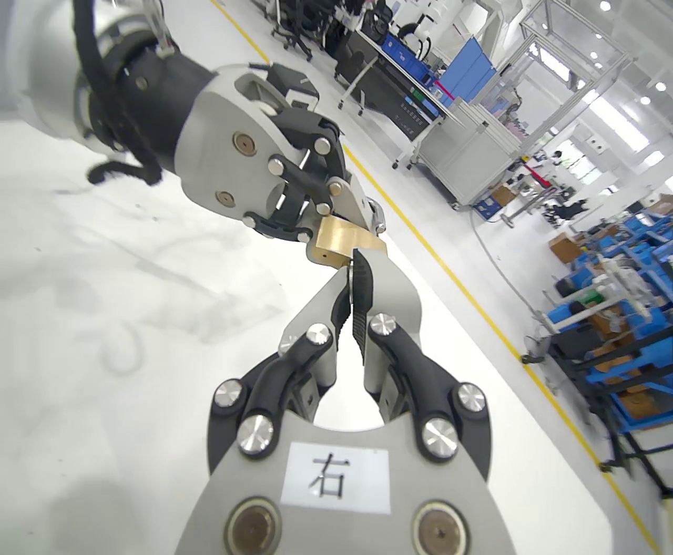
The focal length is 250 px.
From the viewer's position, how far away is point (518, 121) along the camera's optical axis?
9.092 ft

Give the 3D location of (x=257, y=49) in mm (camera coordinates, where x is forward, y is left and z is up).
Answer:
(2847, 953, 2494)

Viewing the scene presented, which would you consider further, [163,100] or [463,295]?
[463,295]

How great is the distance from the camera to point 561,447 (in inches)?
58.07

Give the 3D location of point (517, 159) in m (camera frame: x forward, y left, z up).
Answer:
(2.771, -2.013, 1.154)

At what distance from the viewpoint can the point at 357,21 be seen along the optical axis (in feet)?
12.340

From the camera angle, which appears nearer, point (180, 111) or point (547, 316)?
point (180, 111)

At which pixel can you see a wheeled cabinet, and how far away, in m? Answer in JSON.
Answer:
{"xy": [462, 153], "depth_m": 2.970}

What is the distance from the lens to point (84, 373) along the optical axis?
15.9cm

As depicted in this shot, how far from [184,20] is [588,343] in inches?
182.43

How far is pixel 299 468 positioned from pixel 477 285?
2.523 metres

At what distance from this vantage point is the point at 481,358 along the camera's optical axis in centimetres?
38.7

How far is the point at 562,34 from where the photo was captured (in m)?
2.477

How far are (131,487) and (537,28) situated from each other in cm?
424.3

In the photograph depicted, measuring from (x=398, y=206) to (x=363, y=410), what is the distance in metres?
2.269

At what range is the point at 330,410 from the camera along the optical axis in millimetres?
229

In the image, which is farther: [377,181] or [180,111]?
[377,181]

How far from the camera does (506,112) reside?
2.794 meters
